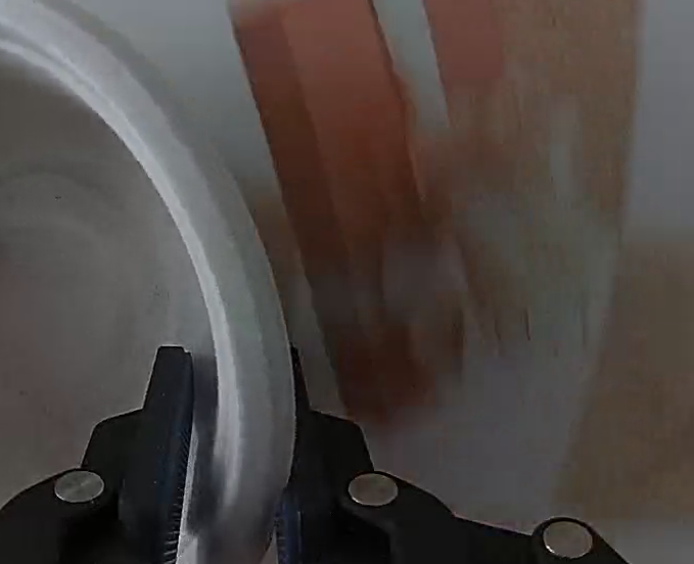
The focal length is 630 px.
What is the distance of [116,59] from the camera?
0.251 feet

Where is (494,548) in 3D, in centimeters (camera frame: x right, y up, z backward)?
(2.1, -3.6, -7.9)

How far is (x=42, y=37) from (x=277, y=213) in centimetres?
5.3

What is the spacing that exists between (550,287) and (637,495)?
5.2cm

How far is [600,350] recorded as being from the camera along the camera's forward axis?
0.114 metres

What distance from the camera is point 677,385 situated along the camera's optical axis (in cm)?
11.3

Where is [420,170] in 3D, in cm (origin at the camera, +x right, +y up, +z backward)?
(1.3, 1.9, -11.0)

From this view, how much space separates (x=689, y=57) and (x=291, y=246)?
0.084 meters

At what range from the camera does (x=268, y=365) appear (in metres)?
0.086

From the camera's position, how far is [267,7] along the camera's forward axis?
0.346 ft

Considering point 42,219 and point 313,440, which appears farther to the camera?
point 42,219

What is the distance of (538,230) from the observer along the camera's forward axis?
11.0cm

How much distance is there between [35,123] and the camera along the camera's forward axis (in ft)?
0.369

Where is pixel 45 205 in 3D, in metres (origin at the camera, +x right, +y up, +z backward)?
(-0.065, 0.016, -0.125)

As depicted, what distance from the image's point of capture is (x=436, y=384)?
11.8 cm

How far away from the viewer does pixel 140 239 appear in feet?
0.406

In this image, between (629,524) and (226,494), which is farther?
(629,524)

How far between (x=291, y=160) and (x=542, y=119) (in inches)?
1.81

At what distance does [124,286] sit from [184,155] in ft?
0.189
